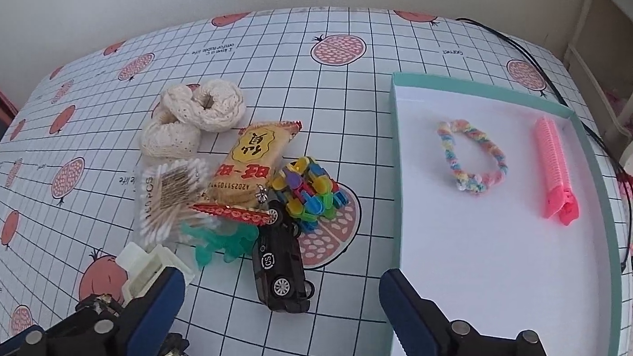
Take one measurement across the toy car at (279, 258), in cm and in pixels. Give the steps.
Actual size ≈ 3.2 cm
Edge pixels: (253, 266), (300, 252)
Apparent size = √((300 − 253)² + (266 − 252)²) = 49 px
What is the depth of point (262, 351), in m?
0.162
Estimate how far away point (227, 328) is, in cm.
17.3
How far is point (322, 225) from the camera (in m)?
0.196
